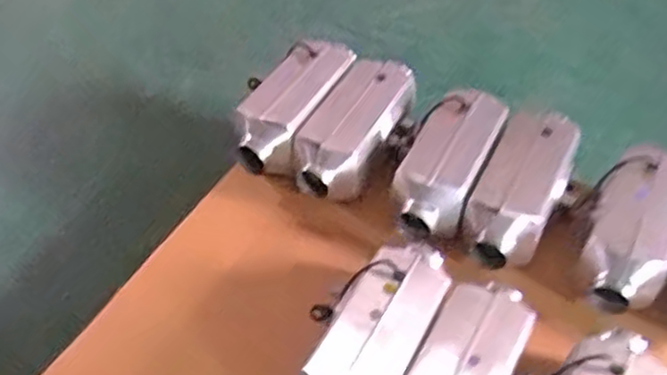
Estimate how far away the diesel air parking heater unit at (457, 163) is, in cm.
129.3
